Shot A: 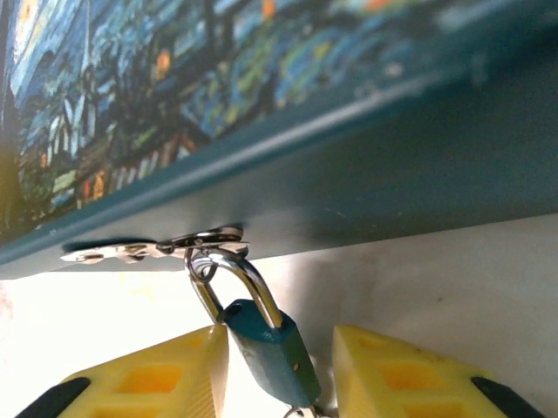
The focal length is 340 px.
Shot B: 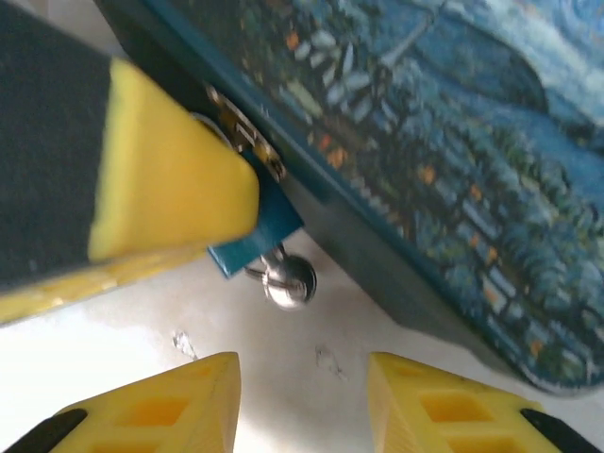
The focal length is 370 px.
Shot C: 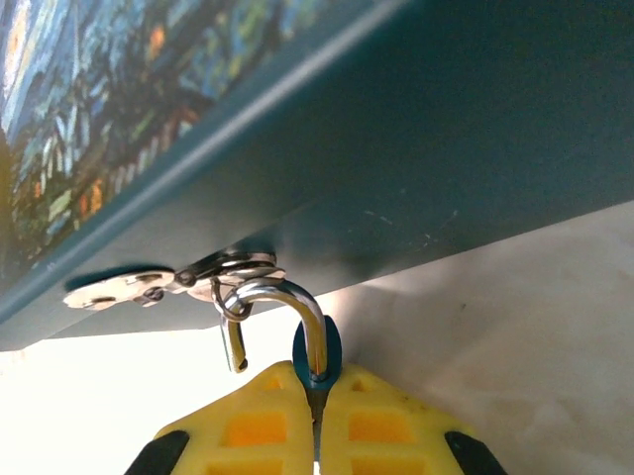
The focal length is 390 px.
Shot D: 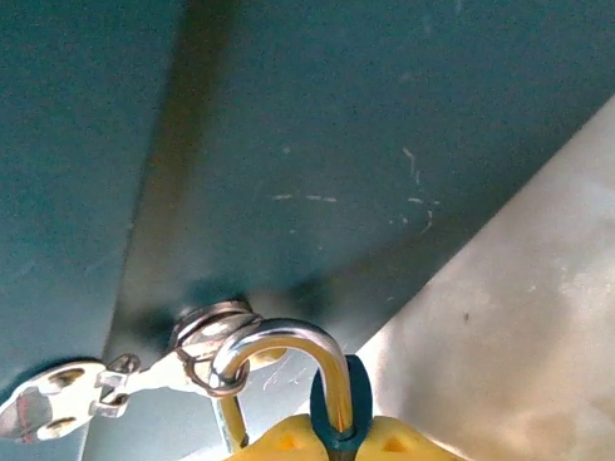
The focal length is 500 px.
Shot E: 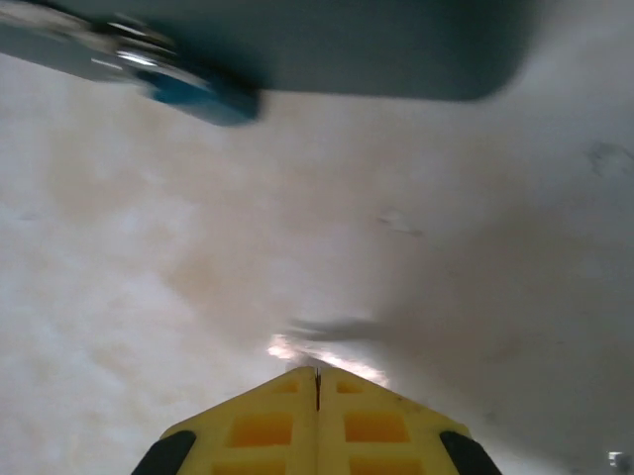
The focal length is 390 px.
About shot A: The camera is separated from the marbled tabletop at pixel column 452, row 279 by 3.3 inches.
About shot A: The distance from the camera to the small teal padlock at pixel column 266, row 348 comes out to 3.2 inches.
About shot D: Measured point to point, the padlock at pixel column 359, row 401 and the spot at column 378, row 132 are 2.0 inches apart.
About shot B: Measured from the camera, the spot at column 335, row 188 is 2.7 inches away.
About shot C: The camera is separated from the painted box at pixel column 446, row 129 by 1.7 inches.
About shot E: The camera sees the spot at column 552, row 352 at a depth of 3.8 inches.
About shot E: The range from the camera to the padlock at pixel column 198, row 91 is 4.1 inches.
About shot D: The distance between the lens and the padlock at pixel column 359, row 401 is 3.4 inches.
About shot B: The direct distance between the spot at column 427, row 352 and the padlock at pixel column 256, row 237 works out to 3.6 inches.
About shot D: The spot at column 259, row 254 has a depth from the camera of 2.7 inches.
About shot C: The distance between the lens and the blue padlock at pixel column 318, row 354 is 3.2 inches.
